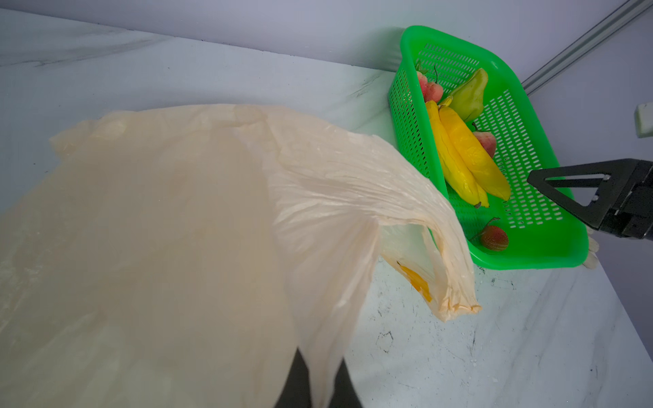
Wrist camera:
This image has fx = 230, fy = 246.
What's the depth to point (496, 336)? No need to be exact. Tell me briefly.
About 0.34 m from the camera.
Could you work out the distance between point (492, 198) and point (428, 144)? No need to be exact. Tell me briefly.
0.23 m or so.
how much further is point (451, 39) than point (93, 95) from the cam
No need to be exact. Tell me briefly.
Just about 0.12 m.
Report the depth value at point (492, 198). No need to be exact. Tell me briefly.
Somewhere near 0.43 m.
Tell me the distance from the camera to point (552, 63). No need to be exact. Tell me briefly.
0.57 m from the camera.
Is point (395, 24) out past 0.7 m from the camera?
No.
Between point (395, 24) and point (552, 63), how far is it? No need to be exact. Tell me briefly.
Close to 0.47 m.
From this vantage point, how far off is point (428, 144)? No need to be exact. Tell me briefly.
It's roughly 0.30 m from the lens.
